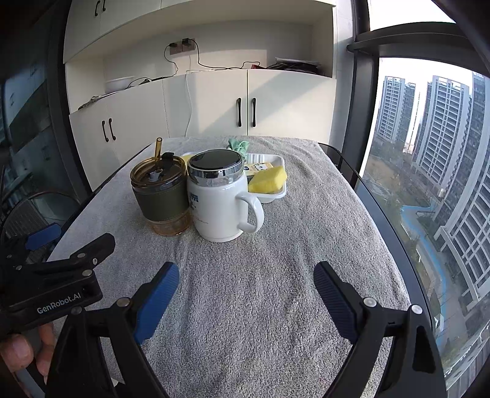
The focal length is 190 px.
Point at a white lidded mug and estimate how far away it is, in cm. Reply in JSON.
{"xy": [219, 199], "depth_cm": 23.3}
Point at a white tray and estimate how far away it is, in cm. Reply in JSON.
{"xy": [277, 194], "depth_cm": 32.3}
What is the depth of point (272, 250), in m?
0.27
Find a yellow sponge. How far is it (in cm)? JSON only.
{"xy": [269, 180], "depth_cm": 34.2}
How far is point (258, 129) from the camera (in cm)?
76.1
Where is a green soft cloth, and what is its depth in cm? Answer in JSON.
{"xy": [239, 144], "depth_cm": 37.1}
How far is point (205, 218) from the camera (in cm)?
25.2
